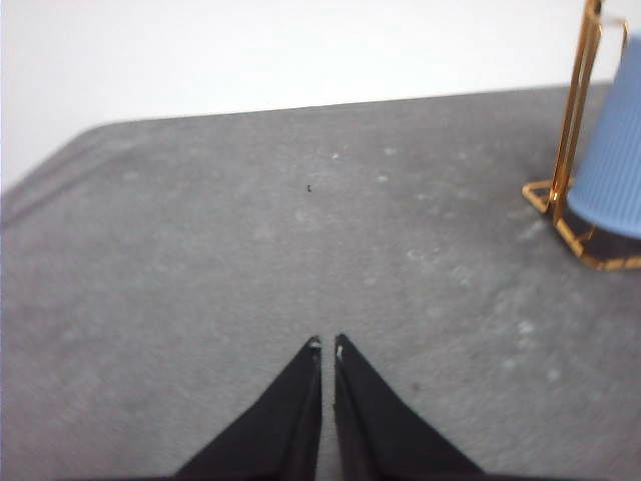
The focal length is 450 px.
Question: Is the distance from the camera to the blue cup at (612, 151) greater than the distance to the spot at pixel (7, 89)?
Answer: no

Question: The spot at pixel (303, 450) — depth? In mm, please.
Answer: 90 mm

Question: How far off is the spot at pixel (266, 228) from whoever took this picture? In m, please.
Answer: 0.405 m

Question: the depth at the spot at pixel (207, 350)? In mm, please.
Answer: 287 mm

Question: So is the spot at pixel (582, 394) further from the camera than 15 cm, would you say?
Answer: yes

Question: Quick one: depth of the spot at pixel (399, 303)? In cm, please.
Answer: 31.1 cm

